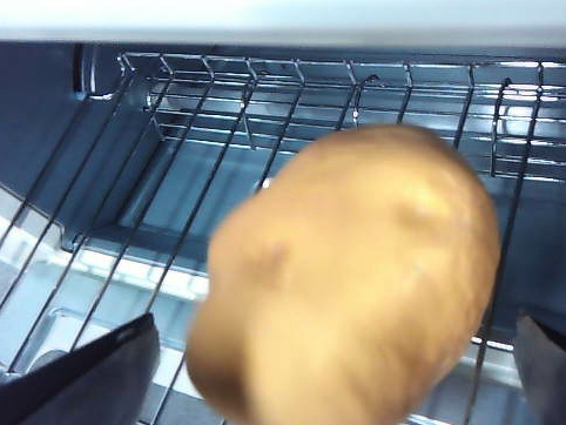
Find the true width of the potato. Reply in plain English.

roughly 7.1 cm

What's the spatial distance between the potato @ (346, 287) and the rack @ (303, 108)? Reply in plain English.

19.4 cm

